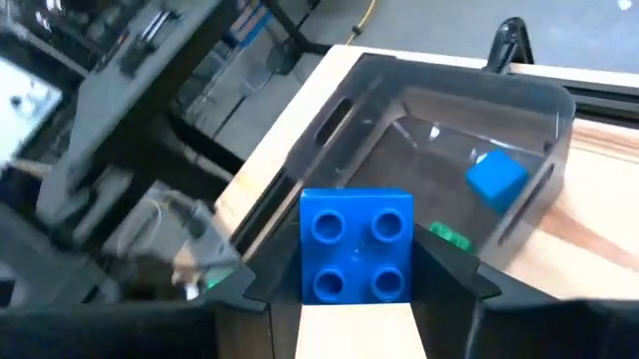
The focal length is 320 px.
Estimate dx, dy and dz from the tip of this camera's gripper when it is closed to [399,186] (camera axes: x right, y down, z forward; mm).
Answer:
(62, -13, 210)

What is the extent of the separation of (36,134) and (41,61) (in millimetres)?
482

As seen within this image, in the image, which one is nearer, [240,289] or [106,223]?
[240,289]

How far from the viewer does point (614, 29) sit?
1155 mm

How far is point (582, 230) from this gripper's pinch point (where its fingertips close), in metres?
0.20

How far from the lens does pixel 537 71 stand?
0.924ft

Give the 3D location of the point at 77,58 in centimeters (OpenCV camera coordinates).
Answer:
(-176.6, -87.1, 228.3)

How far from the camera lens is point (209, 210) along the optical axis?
1.556 feet

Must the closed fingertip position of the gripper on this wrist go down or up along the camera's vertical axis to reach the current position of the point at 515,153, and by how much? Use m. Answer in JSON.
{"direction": "up", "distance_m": 0.041}

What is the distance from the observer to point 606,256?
204mm

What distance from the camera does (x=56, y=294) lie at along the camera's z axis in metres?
0.27

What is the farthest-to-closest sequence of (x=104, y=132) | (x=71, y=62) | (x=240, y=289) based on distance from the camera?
(x=71, y=62) → (x=104, y=132) → (x=240, y=289)

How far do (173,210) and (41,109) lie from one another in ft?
7.94

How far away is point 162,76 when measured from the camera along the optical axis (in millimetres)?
572

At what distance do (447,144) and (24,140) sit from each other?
2801 mm

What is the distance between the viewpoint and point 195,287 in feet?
1.21

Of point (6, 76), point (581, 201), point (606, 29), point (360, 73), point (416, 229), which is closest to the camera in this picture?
point (416, 229)

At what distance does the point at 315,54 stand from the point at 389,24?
566 mm

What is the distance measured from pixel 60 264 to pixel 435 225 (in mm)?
318

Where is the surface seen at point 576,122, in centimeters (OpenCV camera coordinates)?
(19.6, -4.6, 25.2)

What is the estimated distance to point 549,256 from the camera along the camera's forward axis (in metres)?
0.22

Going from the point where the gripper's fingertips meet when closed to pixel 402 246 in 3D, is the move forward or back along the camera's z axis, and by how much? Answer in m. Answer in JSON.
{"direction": "back", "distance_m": 0.019}

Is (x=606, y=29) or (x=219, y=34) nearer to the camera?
(x=219, y=34)

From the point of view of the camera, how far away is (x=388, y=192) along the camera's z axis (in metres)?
0.09

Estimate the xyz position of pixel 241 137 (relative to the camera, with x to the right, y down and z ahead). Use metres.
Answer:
(-0.601, -0.311, 2.306)

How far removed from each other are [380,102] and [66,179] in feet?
2.34

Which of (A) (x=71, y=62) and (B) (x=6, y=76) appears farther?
(A) (x=71, y=62)
